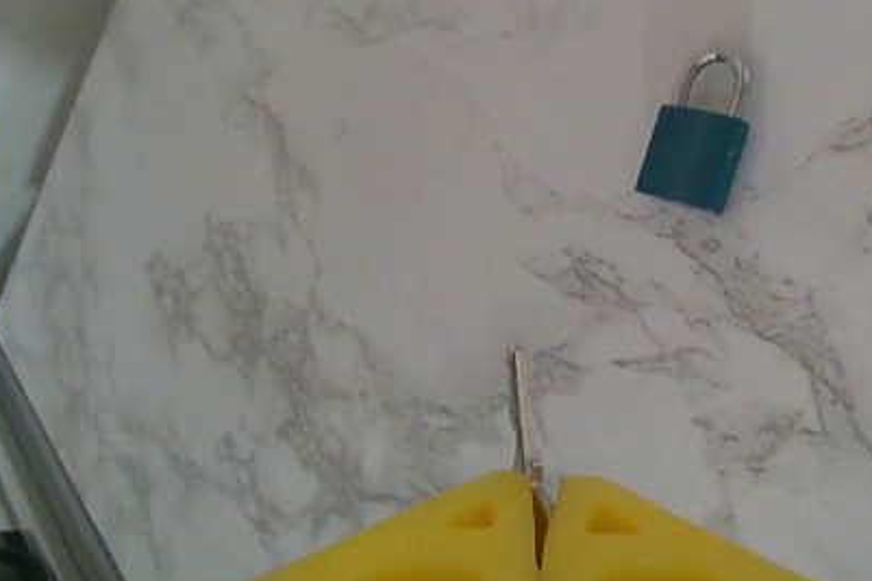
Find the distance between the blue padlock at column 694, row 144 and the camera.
About 215 mm
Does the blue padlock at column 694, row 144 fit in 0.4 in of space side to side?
No
